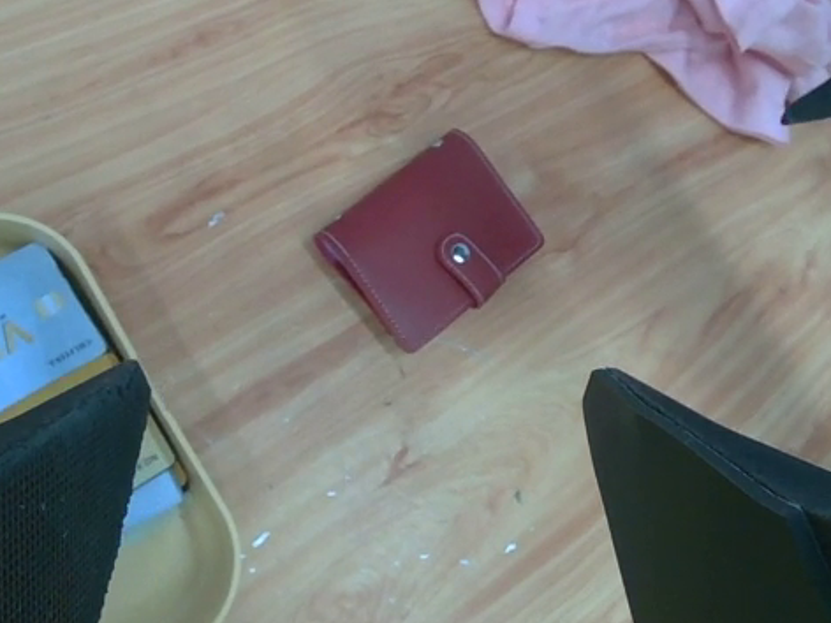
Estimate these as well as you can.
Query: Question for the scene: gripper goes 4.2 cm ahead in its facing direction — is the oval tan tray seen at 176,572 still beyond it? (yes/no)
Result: No.
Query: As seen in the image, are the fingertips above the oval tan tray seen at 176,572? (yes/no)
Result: Yes.
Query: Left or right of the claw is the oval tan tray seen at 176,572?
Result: Left.
